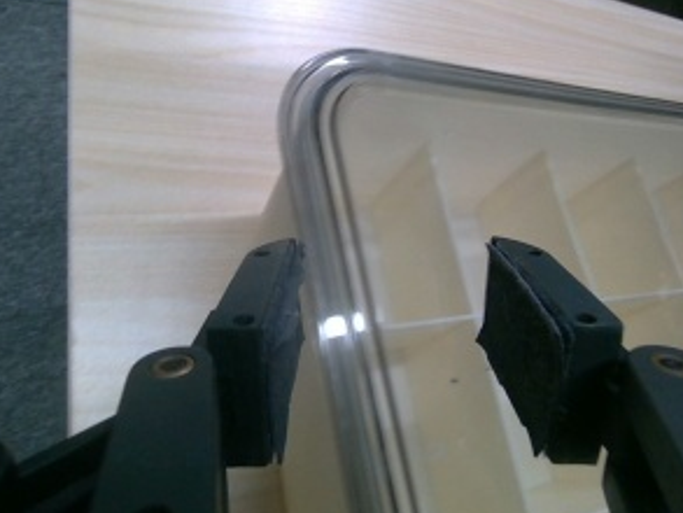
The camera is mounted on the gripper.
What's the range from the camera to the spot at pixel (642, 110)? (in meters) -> 0.206 m
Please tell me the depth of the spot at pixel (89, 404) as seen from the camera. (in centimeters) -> 15.3 cm
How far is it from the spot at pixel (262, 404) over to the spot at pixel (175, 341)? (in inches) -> 4.1 in
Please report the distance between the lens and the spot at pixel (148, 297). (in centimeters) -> 17.1 cm
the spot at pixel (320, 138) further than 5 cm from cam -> yes
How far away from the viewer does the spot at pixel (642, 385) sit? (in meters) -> 0.065 m
